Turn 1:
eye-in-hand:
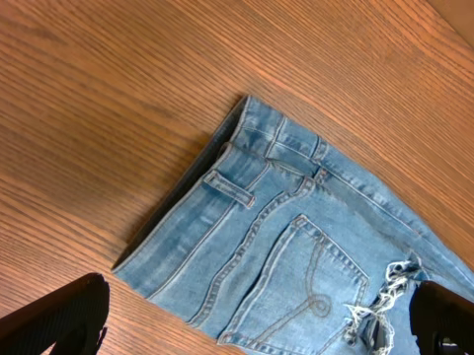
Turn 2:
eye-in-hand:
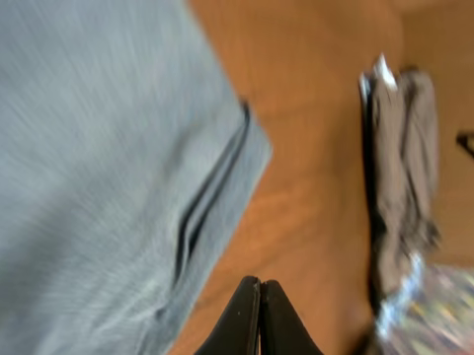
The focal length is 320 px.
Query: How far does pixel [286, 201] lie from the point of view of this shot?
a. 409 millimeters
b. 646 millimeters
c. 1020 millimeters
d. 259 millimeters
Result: a
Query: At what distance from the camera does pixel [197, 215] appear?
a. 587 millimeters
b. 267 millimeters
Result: b
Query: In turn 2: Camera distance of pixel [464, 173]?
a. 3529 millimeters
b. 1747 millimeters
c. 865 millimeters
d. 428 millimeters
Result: c
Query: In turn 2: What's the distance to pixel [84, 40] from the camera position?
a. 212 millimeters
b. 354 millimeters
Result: a
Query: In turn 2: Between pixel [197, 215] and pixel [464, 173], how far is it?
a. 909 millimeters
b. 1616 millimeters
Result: a
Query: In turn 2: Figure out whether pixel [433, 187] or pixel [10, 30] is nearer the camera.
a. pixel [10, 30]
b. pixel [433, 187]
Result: a
